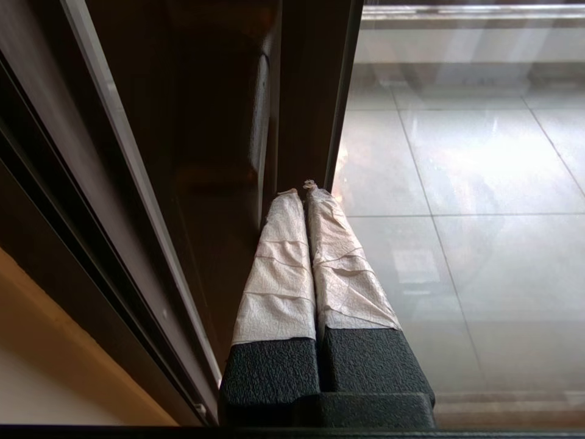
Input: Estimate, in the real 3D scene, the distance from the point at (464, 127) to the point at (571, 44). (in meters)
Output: 0.659 meters
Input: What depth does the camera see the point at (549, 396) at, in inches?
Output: 44.9 inches
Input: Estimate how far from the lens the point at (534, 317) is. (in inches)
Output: 50.8 inches
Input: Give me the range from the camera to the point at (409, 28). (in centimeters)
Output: 183.0 centimeters
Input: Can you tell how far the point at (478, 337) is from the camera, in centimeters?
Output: 123.3 centimeters
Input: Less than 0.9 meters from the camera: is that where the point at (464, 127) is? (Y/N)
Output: N
